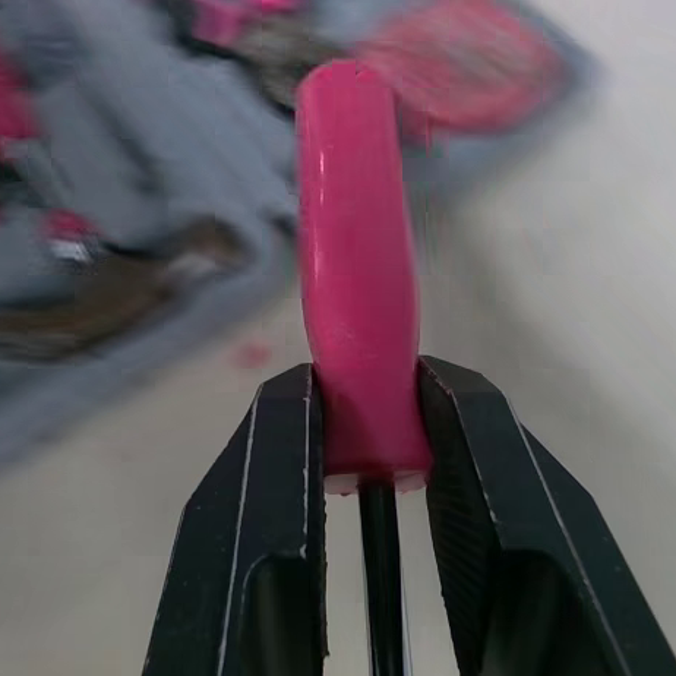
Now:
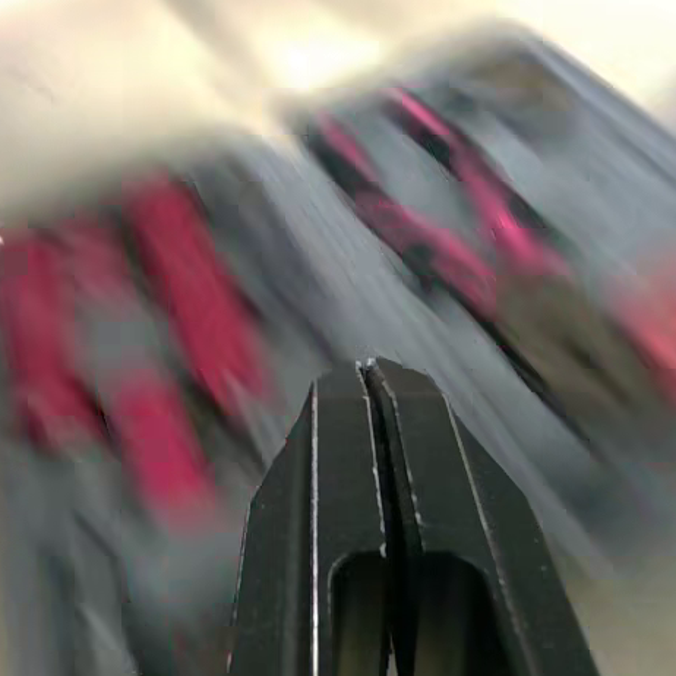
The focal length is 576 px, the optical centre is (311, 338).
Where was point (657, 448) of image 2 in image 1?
hidden
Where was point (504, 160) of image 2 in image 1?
out of view
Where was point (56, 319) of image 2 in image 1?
out of view
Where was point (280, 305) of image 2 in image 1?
[52, 72]
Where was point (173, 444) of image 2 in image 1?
out of view
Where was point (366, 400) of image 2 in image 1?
on the gripper
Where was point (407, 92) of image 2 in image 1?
out of view
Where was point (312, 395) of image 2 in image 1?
on the gripper
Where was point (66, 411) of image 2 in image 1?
out of view
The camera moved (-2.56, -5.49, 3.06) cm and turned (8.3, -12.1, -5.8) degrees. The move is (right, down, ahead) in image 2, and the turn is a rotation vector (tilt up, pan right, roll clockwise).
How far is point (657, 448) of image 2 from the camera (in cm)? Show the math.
In image 1: hidden, so can't triangulate
Depth ≈ 14.3 cm
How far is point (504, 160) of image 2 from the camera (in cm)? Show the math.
In image 1: out of view, so can't triangulate
Depth ≈ 20.6 cm
